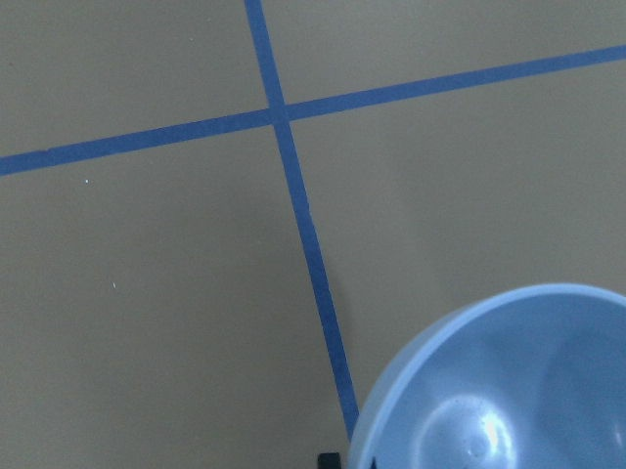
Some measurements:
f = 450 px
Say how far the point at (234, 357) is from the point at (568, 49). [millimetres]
Around 311mm
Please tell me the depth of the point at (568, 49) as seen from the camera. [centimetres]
Around 32.1cm
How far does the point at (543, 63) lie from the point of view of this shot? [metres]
Around 0.316m
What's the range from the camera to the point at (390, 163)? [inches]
Around 11.6in
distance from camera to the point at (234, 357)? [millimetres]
Around 273mm
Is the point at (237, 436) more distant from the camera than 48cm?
No
